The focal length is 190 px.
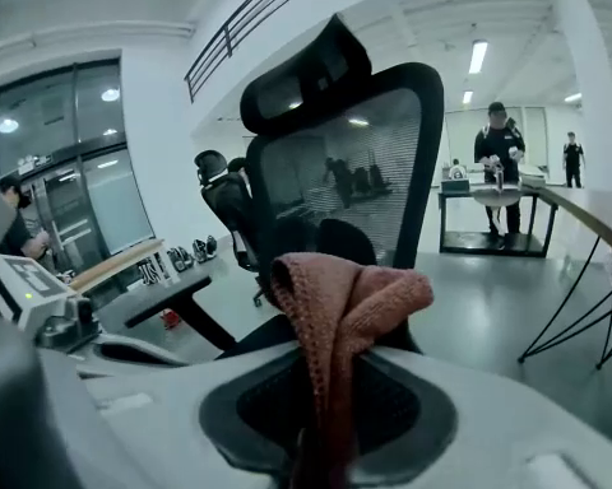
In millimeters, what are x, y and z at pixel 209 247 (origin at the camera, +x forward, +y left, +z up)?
(3155, 1627, -50)

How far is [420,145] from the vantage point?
8.96 inches

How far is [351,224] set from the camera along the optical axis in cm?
33.5

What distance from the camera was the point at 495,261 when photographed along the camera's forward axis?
1.068 meters

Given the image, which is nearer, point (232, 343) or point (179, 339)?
point (232, 343)

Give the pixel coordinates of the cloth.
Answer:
[344,289]

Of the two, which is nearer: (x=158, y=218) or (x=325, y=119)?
(x=325, y=119)

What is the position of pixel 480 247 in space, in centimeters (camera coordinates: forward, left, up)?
(121.6, -142.9, -2.2)

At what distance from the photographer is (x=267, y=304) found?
1.538 m

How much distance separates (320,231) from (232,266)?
246.1 cm

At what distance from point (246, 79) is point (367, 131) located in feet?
9.017

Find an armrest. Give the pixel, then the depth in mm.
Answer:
[171, 299], 420 mm

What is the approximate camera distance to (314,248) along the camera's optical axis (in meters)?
0.406

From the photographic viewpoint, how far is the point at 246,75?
6.326 ft

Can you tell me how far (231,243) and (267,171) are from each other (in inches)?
144.78

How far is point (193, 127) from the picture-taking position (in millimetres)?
3096

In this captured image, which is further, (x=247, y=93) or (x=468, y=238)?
(x=468, y=238)

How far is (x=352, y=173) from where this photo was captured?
32.0 cm

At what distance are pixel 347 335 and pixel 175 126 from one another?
4452 millimetres
